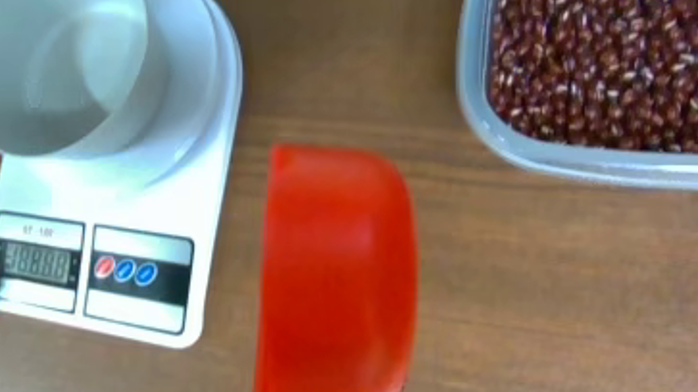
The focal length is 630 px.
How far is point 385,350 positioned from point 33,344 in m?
0.351

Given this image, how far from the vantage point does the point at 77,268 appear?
35.6 centimetres

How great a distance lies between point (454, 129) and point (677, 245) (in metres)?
0.120

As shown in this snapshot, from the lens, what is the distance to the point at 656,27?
0.295m

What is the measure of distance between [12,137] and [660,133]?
1.036ft

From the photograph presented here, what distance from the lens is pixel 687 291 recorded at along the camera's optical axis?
0.312 m

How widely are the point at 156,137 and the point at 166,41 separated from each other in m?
0.055

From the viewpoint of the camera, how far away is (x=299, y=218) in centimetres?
9.6

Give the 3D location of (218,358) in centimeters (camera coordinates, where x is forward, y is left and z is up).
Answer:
(34.7, 7.5, -9.3)

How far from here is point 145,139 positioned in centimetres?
34.1

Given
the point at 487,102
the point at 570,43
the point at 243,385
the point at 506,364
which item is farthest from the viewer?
the point at 243,385

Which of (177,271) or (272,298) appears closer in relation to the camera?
(272,298)

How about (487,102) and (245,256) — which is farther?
(245,256)

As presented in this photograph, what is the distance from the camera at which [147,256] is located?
34.7cm

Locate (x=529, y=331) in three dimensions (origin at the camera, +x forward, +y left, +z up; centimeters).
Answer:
(32.1, -8.8, -6.8)

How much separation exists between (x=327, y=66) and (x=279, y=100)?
0.113 feet

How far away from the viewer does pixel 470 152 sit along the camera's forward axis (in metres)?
0.346

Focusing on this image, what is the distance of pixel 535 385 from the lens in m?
0.315

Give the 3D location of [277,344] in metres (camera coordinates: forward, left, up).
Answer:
(0.092, 0.011, -0.022)

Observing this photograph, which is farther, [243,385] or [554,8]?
[243,385]

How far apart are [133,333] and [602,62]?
0.903ft

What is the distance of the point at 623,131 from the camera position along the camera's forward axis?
28.7 cm

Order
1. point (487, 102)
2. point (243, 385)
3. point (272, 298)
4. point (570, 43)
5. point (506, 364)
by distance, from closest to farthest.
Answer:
point (272, 298), point (487, 102), point (570, 43), point (506, 364), point (243, 385)
